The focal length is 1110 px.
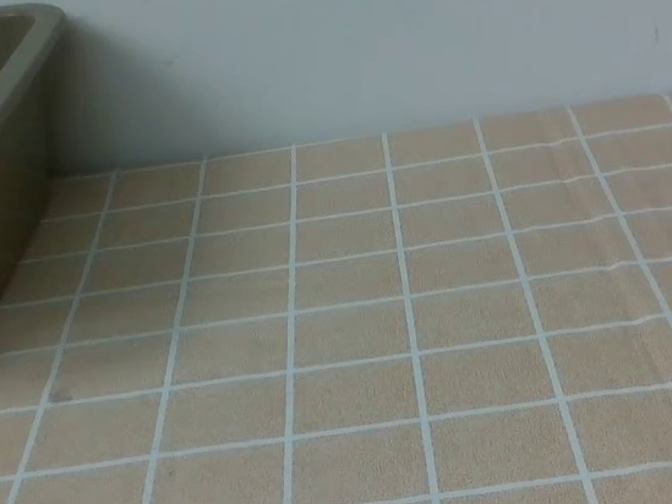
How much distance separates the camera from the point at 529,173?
524 millimetres

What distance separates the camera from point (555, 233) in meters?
0.474

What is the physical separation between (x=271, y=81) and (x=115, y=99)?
8.2 centimetres

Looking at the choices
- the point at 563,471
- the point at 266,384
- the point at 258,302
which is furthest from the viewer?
the point at 258,302

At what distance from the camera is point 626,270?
44.1 centimetres

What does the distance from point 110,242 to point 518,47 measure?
0.738ft

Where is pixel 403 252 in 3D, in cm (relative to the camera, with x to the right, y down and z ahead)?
(2.9, 0.0, 47.9)

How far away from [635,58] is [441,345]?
9.16 inches

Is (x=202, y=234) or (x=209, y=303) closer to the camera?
(x=209, y=303)

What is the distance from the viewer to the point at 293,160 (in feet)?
1.882

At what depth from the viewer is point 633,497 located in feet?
1.092

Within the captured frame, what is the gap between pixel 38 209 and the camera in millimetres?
553

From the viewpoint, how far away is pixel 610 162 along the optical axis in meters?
0.522

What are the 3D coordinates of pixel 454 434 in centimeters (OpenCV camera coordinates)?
(4.0, 6.2, 37.1)

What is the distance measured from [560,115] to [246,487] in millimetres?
293

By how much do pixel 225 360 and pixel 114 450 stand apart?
0.196 ft

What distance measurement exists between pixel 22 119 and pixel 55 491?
0.616 feet

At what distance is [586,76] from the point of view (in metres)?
0.576

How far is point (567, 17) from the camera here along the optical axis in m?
0.560

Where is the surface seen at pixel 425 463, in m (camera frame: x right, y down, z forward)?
(0.029, 0.070, 0.361)

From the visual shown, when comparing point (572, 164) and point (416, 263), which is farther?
point (572, 164)

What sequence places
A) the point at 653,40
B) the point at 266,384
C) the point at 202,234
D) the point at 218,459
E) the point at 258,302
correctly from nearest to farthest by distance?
the point at 218,459
the point at 266,384
the point at 258,302
the point at 202,234
the point at 653,40

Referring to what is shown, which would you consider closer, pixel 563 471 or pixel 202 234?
pixel 563 471
